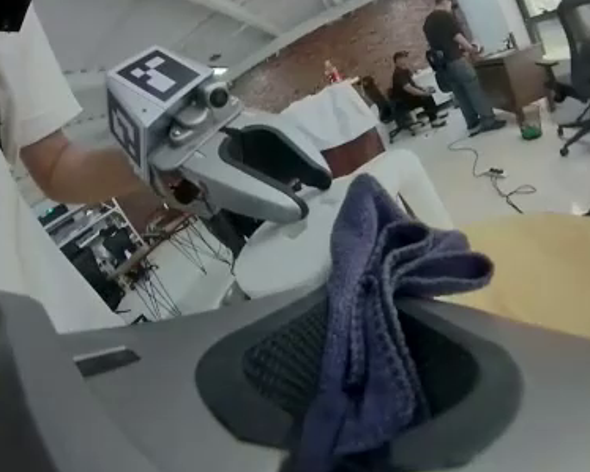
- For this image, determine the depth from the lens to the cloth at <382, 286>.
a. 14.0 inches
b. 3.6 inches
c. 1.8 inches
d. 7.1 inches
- b
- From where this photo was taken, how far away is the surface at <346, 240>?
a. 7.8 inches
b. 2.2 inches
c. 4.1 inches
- c
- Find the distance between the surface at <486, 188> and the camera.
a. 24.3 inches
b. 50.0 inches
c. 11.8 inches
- b
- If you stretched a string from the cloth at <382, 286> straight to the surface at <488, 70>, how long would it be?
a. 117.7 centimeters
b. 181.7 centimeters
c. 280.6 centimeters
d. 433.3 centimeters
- c
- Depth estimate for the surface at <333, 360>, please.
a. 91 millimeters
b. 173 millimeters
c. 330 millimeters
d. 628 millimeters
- a
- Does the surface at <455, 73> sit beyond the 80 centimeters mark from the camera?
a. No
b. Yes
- b
